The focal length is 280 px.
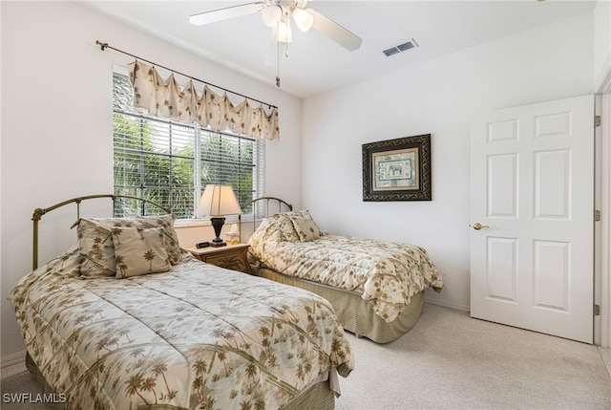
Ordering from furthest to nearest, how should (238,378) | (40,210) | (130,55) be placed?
(130,55)
(40,210)
(238,378)

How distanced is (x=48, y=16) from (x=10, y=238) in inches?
69.3

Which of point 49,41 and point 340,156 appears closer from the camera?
point 49,41

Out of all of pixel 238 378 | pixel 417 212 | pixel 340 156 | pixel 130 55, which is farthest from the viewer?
pixel 340 156

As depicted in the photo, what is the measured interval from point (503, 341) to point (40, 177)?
13.3ft

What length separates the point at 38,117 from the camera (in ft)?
7.15

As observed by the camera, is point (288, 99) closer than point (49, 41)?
No

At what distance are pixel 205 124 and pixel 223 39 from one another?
90 centimetres

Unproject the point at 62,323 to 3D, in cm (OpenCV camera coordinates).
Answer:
(-113, 55, 130)

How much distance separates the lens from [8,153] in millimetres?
2037

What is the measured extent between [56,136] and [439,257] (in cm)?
394

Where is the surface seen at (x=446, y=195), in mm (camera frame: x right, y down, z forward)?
(1650, -112, 3268)

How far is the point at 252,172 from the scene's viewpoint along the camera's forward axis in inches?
157

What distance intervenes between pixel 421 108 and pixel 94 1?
3.41m

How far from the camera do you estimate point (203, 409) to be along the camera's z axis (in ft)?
3.06

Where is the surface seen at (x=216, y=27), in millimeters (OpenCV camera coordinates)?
(-856, -1702, 2674)

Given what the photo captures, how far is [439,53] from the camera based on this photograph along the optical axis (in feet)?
10.5

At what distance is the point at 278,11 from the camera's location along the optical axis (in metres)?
1.82

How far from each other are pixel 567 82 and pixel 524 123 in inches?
20.1

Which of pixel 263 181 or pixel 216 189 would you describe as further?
pixel 263 181

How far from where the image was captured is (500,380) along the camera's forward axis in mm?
1893

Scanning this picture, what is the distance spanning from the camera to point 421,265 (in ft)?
9.29

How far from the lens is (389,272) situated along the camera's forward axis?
2375mm
